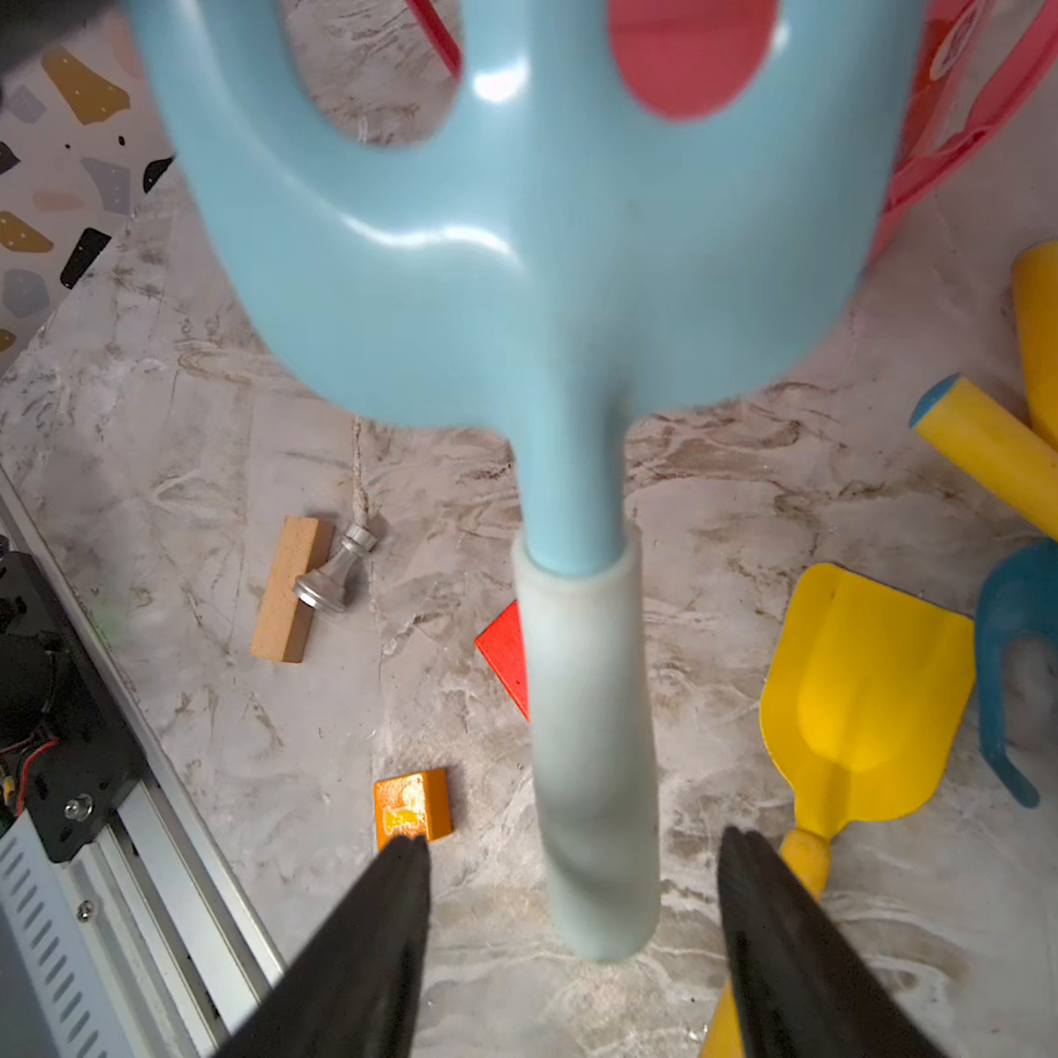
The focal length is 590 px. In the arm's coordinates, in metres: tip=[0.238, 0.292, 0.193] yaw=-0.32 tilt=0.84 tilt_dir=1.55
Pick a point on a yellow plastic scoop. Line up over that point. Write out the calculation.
Yellow plastic scoop: pixel (869, 677)
Spot straight below the gripper: (582, 863)
Offset right in the image ≈ 0.069 m
Offset up in the image ≈ 0.042 m
Image right, in the arm's axes = (cos(yaw), sin(yaw)) = (cos(-0.32), sin(-0.32)) = (0.949, -0.315)
Image up, in the arm's axes = (-sin(yaw), cos(yaw)) = (0.315, 0.949)
Move = offset right · image right + offset up · image up = 0.069 · (0.949, -0.315) + 0.042 · (0.315, 0.949) = (0.079, 0.018) m
New position = tip + move = (0.238, 0.292) + (0.079, 0.018) = (0.317, 0.310) m
Distance to move = √(0.079² + 0.018²) = 0.081 m
Lined up already (within 0.02 m)? 0.081 ≥ 0.02, so no
